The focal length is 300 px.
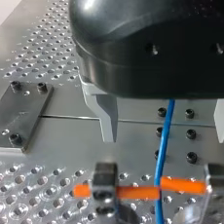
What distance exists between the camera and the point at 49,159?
28.6cm

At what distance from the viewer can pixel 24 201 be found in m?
0.256

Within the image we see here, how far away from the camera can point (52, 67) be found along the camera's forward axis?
393 millimetres

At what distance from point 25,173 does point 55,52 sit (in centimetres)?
19.9

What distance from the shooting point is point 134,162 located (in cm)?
27.5

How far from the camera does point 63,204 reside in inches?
9.83

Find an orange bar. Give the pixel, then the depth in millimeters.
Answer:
[134,191], 70 millimeters

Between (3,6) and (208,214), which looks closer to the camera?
(208,214)

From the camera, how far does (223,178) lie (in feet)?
0.213

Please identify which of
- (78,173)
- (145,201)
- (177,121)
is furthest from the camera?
(177,121)

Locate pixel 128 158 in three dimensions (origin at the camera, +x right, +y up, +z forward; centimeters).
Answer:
(1.6, -4.4, 27.8)

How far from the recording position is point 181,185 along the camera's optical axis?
7.0 cm

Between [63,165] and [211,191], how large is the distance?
0.227 meters

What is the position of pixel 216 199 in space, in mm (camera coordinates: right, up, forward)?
(24, -20, 66)

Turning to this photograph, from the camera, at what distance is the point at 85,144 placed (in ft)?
0.968

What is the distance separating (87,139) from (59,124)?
0.125 feet

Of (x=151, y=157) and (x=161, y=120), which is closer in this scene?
(x=151, y=157)

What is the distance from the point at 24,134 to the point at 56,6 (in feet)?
0.972
